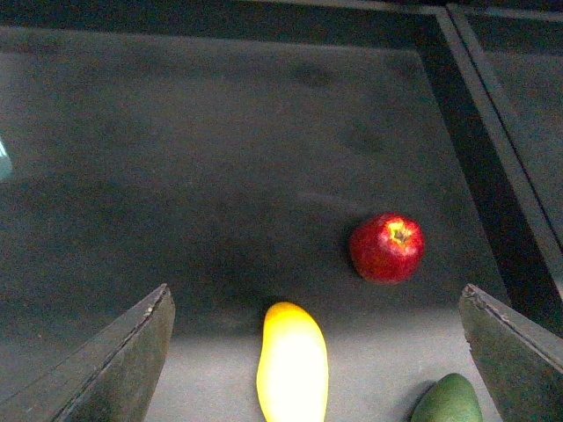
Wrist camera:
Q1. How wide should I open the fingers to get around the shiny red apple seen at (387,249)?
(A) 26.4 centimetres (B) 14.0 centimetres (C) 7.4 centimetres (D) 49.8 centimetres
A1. (C) 7.4 centimetres

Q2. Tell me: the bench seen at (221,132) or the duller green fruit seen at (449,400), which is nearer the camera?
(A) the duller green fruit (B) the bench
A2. (A) the duller green fruit

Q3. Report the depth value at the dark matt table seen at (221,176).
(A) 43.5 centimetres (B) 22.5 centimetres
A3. (A) 43.5 centimetres

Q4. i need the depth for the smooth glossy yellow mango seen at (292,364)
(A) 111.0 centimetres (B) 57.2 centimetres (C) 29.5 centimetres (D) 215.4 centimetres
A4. (C) 29.5 centimetres

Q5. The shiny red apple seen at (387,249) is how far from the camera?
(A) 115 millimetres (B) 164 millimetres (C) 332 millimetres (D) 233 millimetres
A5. (C) 332 millimetres

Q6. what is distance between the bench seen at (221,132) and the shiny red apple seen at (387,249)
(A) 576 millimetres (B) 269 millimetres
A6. (B) 269 millimetres

